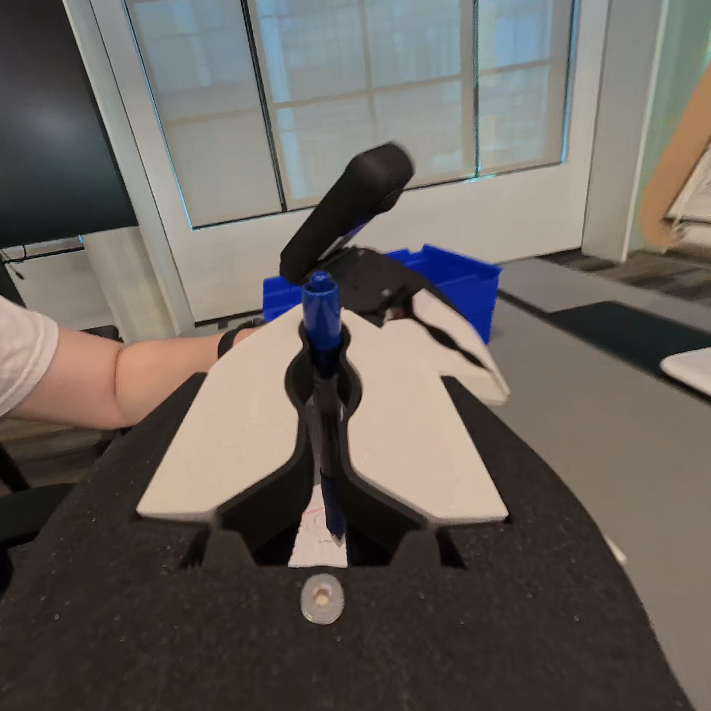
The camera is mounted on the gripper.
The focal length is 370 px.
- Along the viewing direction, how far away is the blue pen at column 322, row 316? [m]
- 0.10 meters
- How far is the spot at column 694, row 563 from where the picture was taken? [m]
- 0.23 meters
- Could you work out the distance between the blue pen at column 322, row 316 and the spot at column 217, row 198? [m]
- 2.94 meters
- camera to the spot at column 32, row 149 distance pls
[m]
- 1.20 meters
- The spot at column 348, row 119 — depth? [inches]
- 102 inches
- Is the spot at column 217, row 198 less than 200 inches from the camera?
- yes
